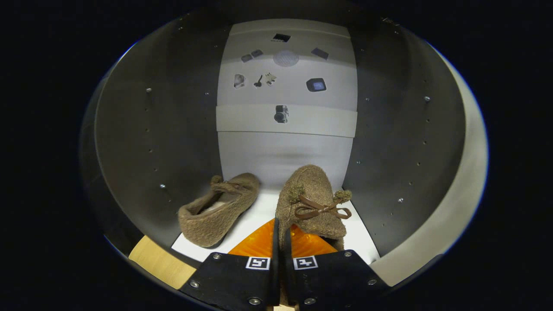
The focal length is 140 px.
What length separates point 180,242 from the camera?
150 mm

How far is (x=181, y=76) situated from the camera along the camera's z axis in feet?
0.502

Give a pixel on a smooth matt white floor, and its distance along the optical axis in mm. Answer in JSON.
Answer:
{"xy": [259, 211], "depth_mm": 267}

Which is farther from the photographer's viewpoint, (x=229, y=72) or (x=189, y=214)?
(x=229, y=72)

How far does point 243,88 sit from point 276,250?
351 mm

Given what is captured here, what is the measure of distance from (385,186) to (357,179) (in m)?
0.106

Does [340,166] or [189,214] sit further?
[340,166]

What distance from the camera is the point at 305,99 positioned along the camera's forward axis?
0.961 feet

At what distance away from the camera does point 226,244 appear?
0.170 meters

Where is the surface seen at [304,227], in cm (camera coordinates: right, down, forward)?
(2.2, 6.9, 11.4)

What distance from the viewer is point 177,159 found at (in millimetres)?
194

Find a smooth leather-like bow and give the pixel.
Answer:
(321,210)

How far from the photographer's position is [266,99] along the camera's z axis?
11.68 inches

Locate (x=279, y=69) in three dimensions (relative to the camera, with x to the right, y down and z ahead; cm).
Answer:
(-0.2, -24.9, 26.8)

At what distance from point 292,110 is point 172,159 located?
0.268 m

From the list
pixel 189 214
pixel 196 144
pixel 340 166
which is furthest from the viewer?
pixel 340 166

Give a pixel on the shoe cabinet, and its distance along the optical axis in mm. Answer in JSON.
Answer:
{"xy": [169, 142], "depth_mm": 170}

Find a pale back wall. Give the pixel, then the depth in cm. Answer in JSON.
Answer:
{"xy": [287, 146], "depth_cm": 33.3}

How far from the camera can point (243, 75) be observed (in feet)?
0.901

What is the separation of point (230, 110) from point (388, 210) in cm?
38.9

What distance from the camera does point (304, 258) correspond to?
6.5 cm
